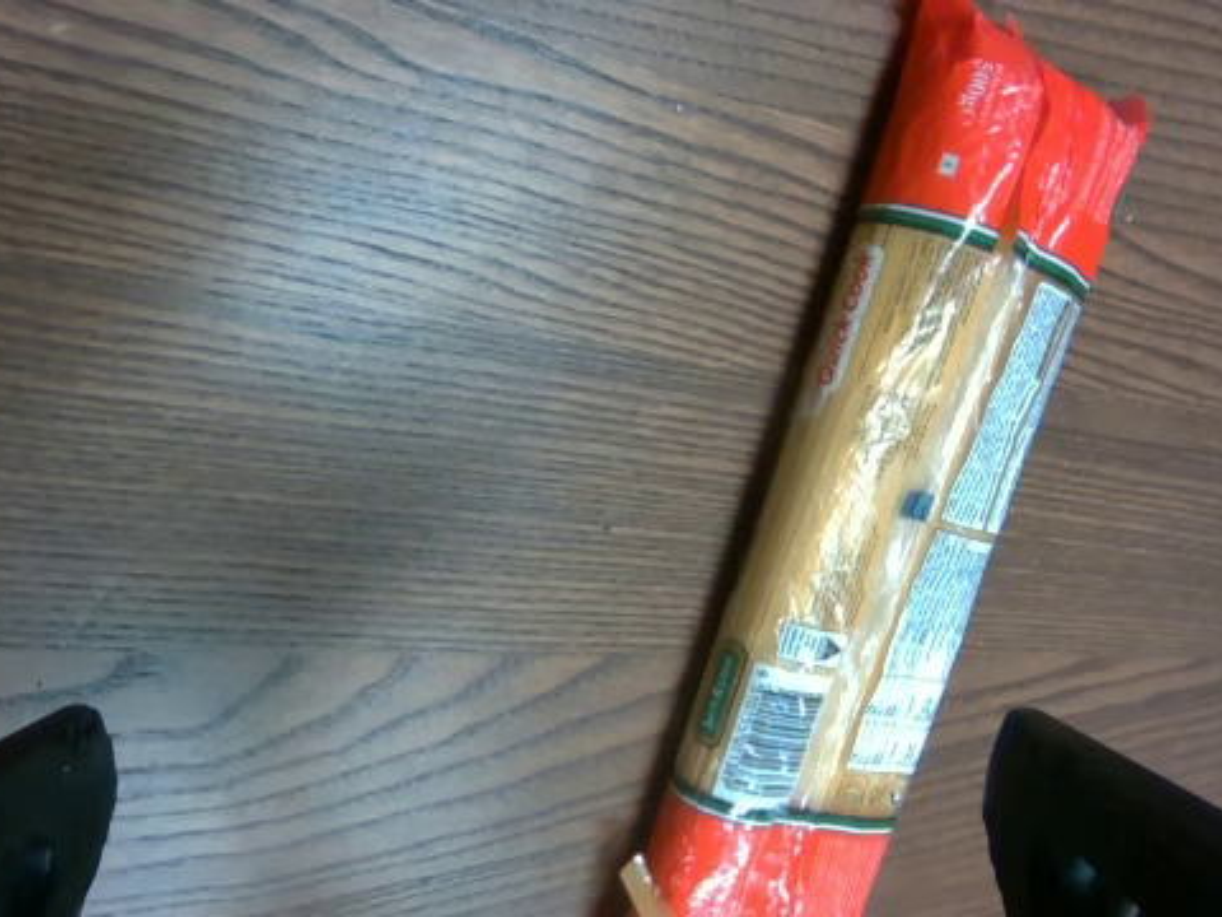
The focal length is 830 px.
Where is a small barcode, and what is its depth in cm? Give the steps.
Pixel: (780, 711)
Opposite edges: (749, 804), (792, 676)
Span in the image = √((792 - 749)² + (804 - 676)²) = 135 px
True span ≈ 4.2 cm
Distance = focal length · true span / span in the image = 830 · 4.2 / 135 = 25.8 cm
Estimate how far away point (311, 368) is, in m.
0.202
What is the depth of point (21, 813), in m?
0.078
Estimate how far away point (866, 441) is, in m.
0.233
